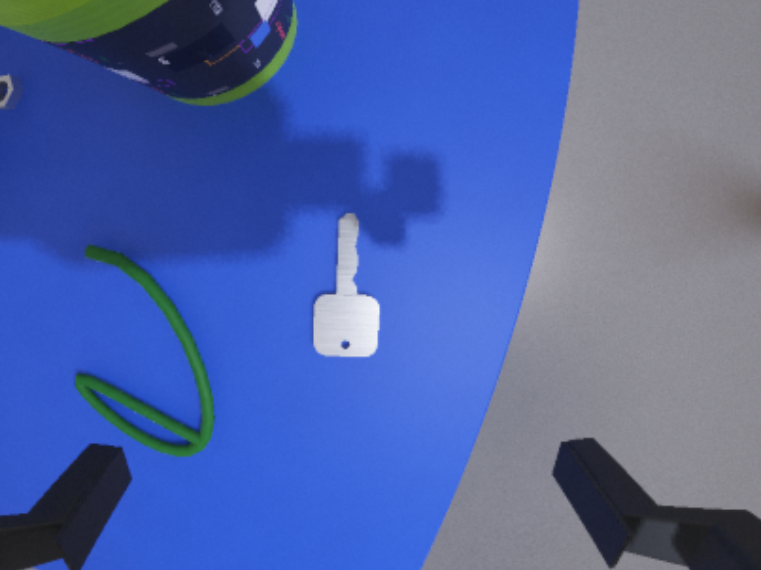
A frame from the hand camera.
right of the claw: the nut? (Y/N)
Answer: N
right of the claw: point (474, 161)? (Y/N)
Answer: Y
fingers -> the key: lateral, vertical, depth? (Unit: metres) Use signs: + is left and up and forward.
Answer: [-0.003, 0.005, 0.100]
Would a 0.075 metres advance of the TCP along its approach vector fall short of the nut? (Y/N)
Answer: Y
